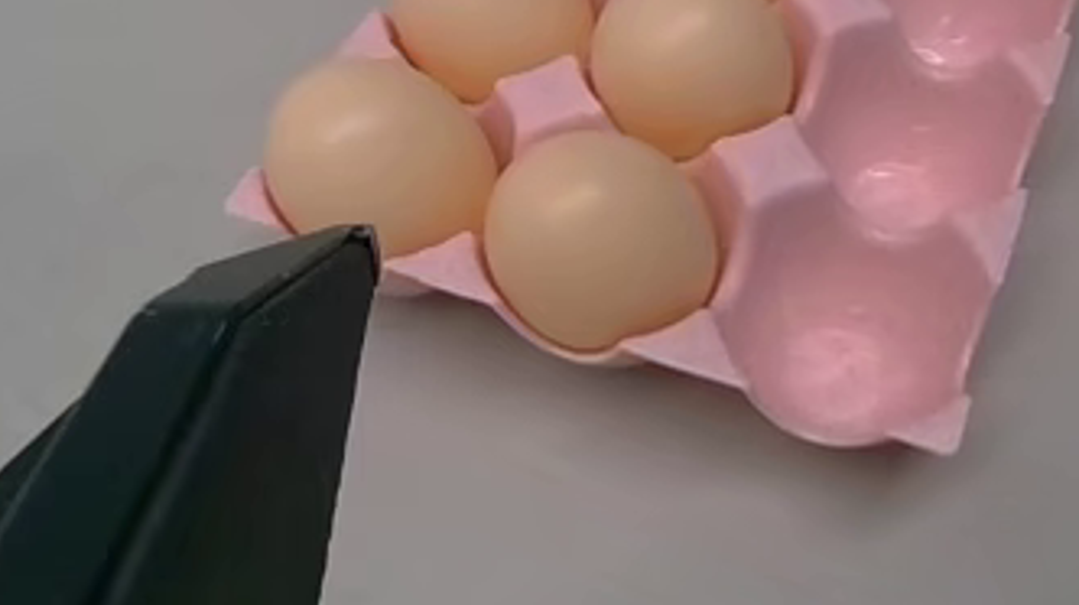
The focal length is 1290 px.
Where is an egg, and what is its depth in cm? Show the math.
Location: (602, 258)
Opposite edges: (491, 278), (700, 196)
Size in the image = √((700 - 491)² + (278 - 196)²) = 225 px
Real size ≈ 3.9 cm
Distance from the camera = focal length × real size / size in the image = 1290 × 3.9 / 225 = 22.4 cm
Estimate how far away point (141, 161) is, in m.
0.263
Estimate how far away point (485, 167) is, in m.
0.227
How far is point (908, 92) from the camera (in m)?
0.257
